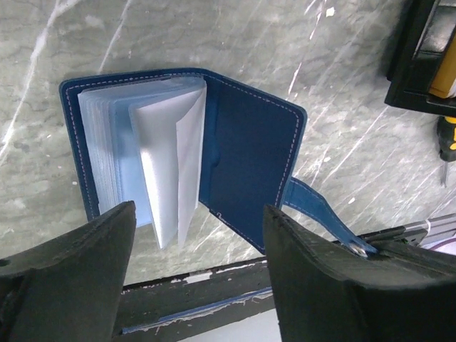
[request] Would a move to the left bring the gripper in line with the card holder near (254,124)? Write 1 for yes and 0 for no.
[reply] 0
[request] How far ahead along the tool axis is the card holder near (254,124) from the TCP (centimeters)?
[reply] 4.8 cm
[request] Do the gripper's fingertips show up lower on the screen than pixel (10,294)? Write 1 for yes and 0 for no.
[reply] 0
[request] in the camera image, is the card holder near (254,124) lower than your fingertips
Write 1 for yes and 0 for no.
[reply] 0
